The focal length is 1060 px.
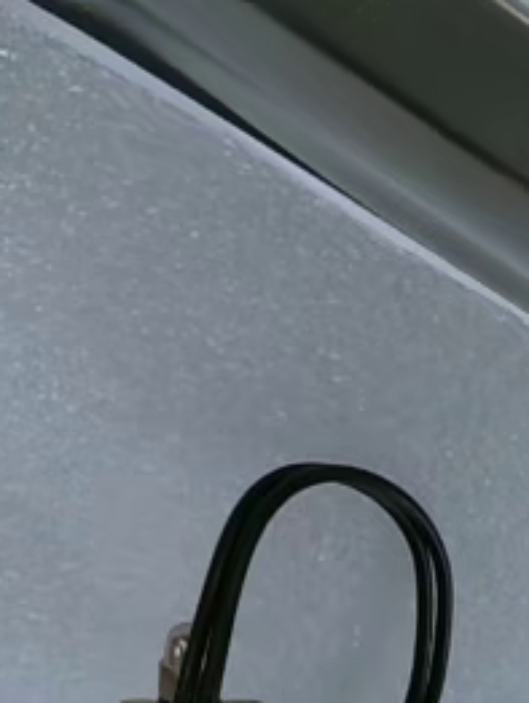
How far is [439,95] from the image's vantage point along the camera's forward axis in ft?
0.29

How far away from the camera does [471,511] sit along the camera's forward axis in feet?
0.42

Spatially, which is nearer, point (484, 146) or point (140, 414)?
point (484, 146)

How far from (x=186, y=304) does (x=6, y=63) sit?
0.03 meters

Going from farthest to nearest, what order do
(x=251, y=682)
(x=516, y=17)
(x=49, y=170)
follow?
(x=251, y=682) > (x=49, y=170) > (x=516, y=17)

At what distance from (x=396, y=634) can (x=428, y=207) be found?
0.176 feet

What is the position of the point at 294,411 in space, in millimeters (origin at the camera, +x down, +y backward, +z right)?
(7, -122, 3)

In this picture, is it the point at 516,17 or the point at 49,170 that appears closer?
the point at 516,17

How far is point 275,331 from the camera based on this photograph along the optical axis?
119 millimetres

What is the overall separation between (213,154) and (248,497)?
0.127 feet

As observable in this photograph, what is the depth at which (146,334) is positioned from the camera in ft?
0.38

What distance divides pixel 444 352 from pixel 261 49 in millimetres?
45

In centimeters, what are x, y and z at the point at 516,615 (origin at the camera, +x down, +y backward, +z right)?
(3.3, -13.4, 3.1)

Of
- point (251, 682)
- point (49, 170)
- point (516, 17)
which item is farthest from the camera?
point (251, 682)

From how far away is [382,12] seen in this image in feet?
0.28

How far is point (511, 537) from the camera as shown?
130 millimetres

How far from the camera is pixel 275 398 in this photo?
121 millimetres

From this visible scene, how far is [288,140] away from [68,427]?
4.0 cm

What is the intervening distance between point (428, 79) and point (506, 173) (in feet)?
0.04

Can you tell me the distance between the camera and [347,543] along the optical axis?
0.418 ft

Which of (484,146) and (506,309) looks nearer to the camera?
(484,146)

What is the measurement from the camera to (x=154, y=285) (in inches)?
4.54

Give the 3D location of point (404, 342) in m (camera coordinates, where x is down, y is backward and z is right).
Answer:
(-0.001, -0.121, 0.016)
